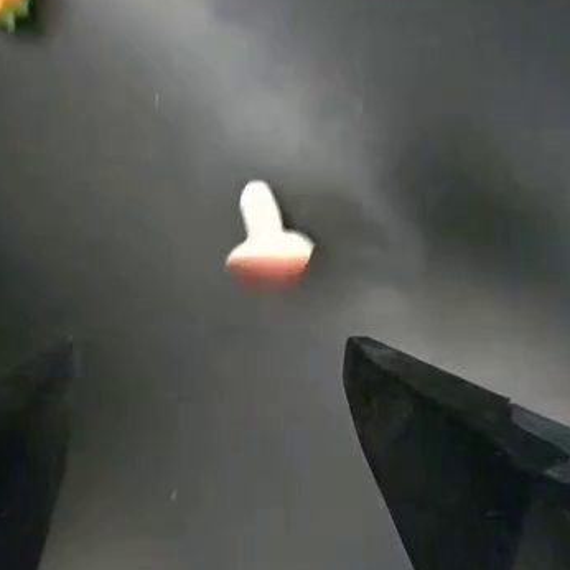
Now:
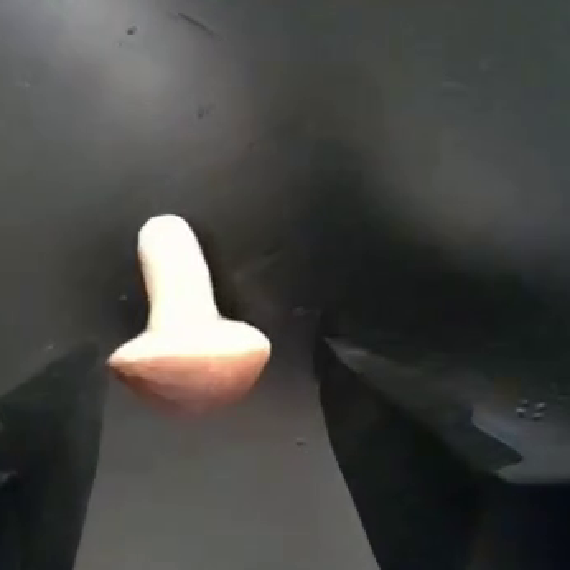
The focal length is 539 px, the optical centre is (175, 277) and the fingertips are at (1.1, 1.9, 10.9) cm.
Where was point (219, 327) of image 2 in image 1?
[282, 240]
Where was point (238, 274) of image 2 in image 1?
[302, 212]
